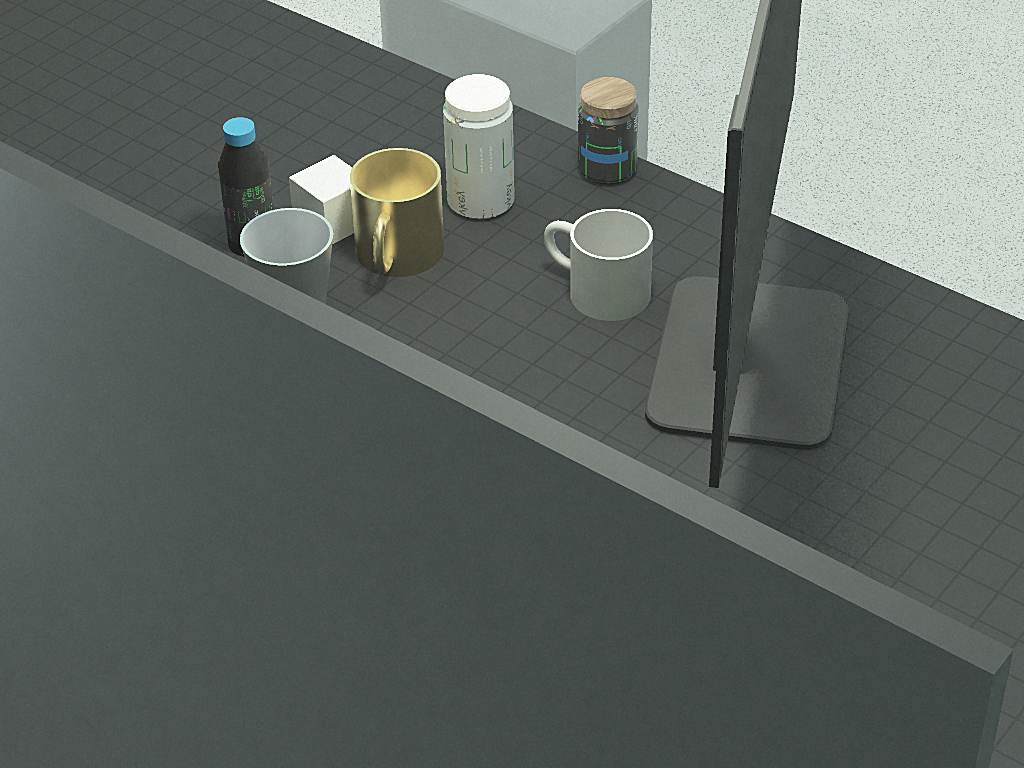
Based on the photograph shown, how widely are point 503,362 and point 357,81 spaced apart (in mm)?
500

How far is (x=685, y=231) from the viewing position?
2.186 meters

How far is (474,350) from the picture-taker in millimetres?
2055

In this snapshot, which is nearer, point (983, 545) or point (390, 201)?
point (983, 545)

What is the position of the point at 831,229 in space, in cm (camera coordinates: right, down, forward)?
(53.5, -25.8, 363.5)

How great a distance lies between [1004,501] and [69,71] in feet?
3.783

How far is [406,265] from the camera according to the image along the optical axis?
83.89 inches

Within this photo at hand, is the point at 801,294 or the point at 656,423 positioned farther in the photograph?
the point at 801,294

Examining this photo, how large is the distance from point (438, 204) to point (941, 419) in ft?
1.724

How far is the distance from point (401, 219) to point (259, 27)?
496 mm

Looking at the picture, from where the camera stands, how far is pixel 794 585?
1097 mm

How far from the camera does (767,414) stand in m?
1.968

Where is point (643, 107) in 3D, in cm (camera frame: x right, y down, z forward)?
(22.0, -46.3, 364.0)

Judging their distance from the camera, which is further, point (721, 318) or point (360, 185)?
point (360, 185)

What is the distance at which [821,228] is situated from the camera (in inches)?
143.21

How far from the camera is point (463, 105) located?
6.952ft

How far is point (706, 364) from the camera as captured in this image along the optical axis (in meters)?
2.020

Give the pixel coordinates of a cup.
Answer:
[291, 249]

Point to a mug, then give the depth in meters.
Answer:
(394, 221), 2.093 meters
